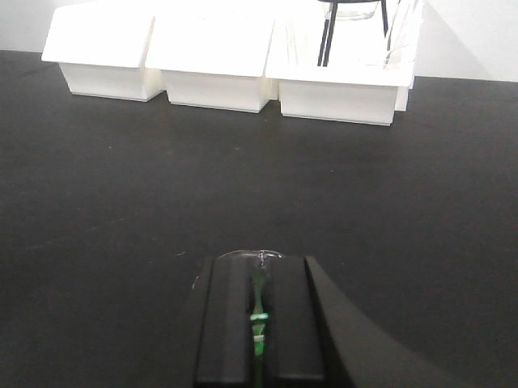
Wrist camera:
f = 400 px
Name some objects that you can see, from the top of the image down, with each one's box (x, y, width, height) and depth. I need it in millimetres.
- black metal stool: [317, 0, 71, 66]; 449 mm
- white plastic bin: [42, 2, 121, 99]; 527 mm
- white plastic bin: [146, 6, 129, 106]; 486 mm

